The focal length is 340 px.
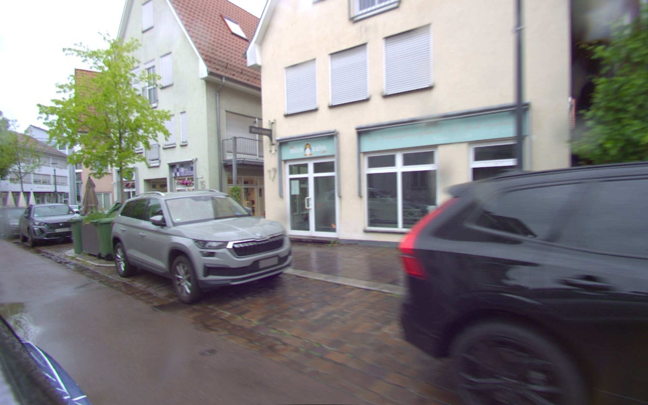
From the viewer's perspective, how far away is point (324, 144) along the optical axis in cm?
949

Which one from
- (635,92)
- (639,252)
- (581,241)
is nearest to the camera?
(639,252)

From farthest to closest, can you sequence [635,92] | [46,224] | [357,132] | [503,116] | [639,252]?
[46,224] → [357,132] → [503,116] → [635,92] → [639,252]

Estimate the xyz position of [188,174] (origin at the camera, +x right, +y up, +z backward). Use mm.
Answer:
(-5736, 1148, -14792)

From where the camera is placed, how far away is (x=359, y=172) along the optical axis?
350 inches

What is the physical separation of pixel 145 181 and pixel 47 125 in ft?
28.0

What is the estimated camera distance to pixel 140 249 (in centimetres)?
582

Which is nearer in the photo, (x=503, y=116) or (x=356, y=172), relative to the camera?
(x=503, y=116)

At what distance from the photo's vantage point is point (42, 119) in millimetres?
8071

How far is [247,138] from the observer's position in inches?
629

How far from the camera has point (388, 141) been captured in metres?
8.44

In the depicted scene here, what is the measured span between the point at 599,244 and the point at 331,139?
7808mm

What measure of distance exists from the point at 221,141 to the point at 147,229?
9.46 m

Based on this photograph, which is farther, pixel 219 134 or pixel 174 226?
pixel 219 134

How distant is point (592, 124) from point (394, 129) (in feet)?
12.8

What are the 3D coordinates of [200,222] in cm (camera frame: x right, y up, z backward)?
(-194, -34, -550)

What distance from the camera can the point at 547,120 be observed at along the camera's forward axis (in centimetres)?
659

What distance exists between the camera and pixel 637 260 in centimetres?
171

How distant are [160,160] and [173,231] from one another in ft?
40.1

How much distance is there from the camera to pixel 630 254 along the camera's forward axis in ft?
5.85

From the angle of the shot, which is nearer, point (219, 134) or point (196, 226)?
point (196, 226)

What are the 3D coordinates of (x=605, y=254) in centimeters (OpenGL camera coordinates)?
(150, -27, -176)

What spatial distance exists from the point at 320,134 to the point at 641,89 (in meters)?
6.41
